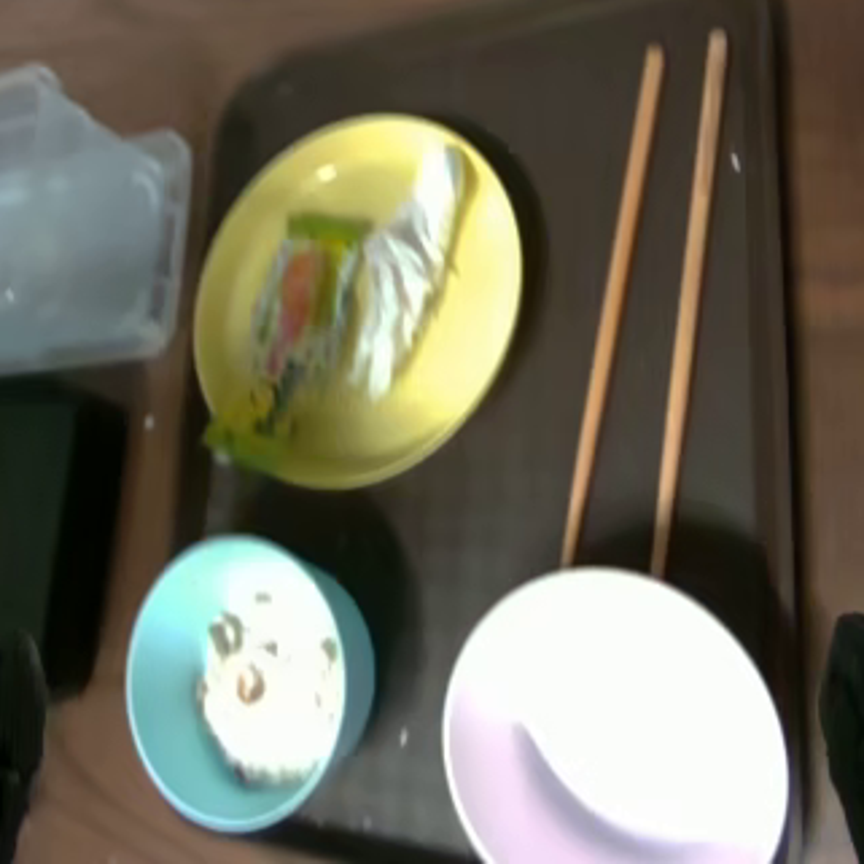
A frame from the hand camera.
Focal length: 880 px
Input: Which way and how far, horizontally and vertically, to line the fingers up with the light blue bowl at (x=235, y=808) (millimeters)? Return JSON. Use signs: + is right and down.
Output: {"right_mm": -81, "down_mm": 264}
Input: How far forward is the light blue bowl at (x=235, y=808), measured from the fingertips along where the gripper points (millimeters)? Return JSON.
Output: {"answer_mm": 199}
